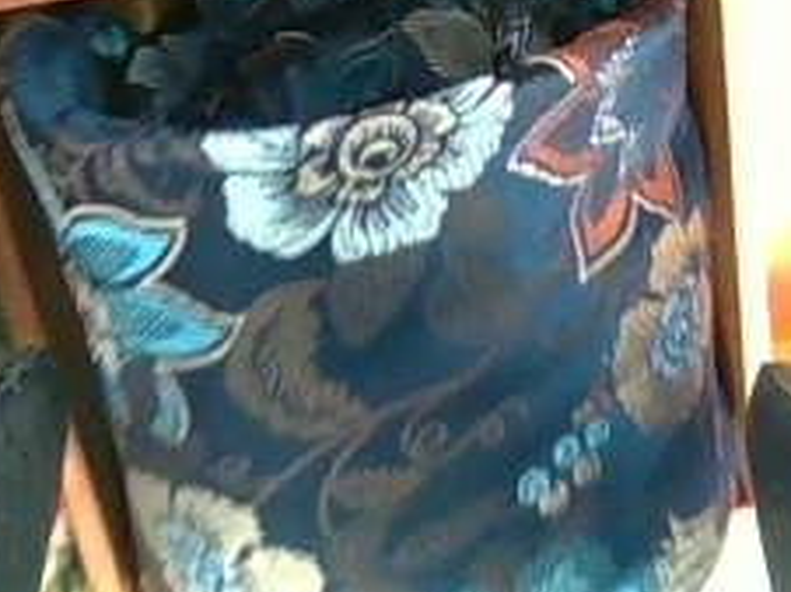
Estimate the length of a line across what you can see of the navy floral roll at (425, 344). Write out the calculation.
Actual size ≈ 6.6 cm
Edges: (103, 402), (713, 294)
Size in the image = √((713 − 103)² + (402 − 294)²) = 619 px
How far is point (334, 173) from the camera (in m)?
0.118
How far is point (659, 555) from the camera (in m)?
0.147
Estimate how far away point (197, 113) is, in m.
0.144
